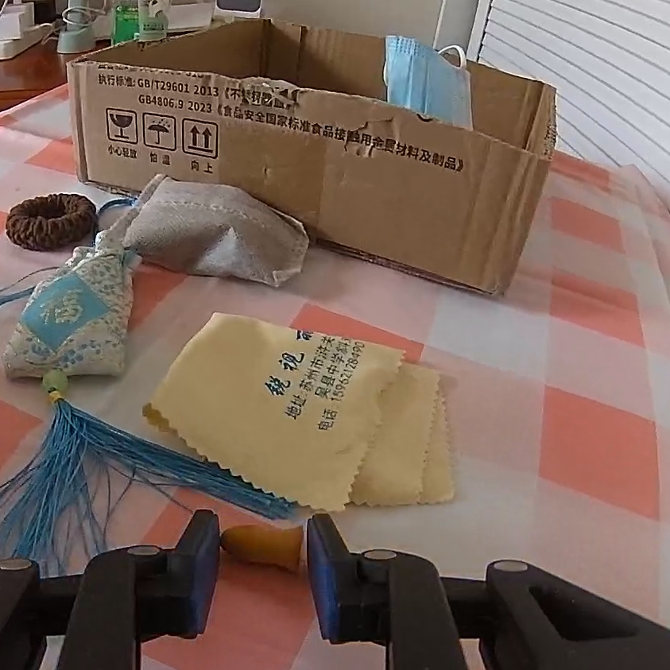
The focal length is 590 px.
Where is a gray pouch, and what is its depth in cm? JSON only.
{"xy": [188, 226], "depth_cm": 25.9}
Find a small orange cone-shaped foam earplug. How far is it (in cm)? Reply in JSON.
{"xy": [254, 542], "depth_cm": 16.2}
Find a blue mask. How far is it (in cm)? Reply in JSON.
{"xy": [423, 83], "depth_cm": 29.8}
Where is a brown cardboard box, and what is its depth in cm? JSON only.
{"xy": [281, 112], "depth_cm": 25.3}
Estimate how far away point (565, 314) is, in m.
0.28
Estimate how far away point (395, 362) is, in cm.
22.9
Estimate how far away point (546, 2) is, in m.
0.64
